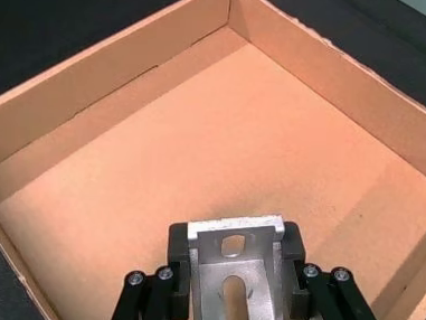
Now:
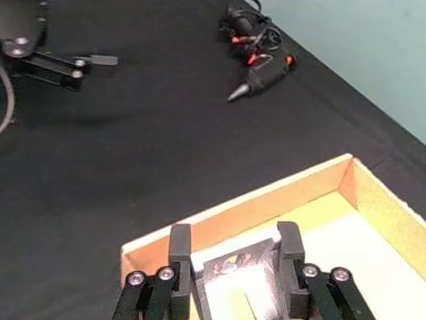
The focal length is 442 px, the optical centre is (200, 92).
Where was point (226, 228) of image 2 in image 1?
[86, 90]
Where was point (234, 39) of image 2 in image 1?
out of view
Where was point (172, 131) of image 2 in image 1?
out of view
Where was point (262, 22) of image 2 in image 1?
out of view
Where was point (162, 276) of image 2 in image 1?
on the gripper
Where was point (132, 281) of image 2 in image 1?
on the gripper
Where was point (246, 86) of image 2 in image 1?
out of view
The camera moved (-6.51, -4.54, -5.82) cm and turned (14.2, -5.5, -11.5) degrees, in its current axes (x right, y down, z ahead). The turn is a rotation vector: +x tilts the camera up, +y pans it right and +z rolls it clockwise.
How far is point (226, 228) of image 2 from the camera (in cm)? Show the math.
Same point in image 1: (86, 90)
Lens distortion: small
With the camera's turn undone = (86, 90) rotated by (-14.2, 5.5, 11.5) degrees = (120, 181)
Disparity in x = 120 - 226 = -106 px
Pixels from centre = 120 - 200 = -80 px
Depth = (focal length * move right - pixels from centre * move ahead) / disparity = (442 * (-6.51) - (-80) * (-5.82)) / (-106) = (-2877.42 - 465.6) / (-106) = -3343.02 / (-106) = 31.5 cm
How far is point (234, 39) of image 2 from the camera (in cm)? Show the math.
Same point in image 1: out of view, so can't triangulate
Depth by eye ~ 50.4 cm
